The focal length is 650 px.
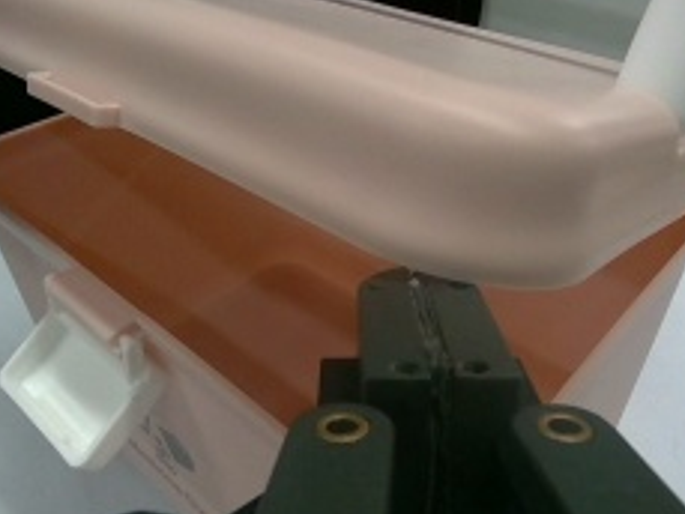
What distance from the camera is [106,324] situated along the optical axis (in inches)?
6.39

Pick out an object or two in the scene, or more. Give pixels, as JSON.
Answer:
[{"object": "lid", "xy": [324, 91]}]

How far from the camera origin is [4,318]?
13.91 inches

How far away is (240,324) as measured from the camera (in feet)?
1.110

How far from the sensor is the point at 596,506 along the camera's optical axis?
0.187 feet

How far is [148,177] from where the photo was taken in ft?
0.966

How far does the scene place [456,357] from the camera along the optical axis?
0.270 ft

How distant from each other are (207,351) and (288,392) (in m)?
0.051

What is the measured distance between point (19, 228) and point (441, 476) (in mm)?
168

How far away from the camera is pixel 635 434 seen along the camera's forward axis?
280 millimetres

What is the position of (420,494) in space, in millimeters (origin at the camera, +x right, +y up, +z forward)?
(10, -29, 79)

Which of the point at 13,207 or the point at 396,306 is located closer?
the point at 396,306

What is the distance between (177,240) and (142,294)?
0.031 meters

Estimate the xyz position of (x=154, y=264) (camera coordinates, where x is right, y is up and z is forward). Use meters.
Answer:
(-0.090, -0.004, 0.313)

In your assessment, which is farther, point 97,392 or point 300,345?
point 300,345

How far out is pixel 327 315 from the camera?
0.344m

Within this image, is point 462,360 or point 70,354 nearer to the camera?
point 462,360
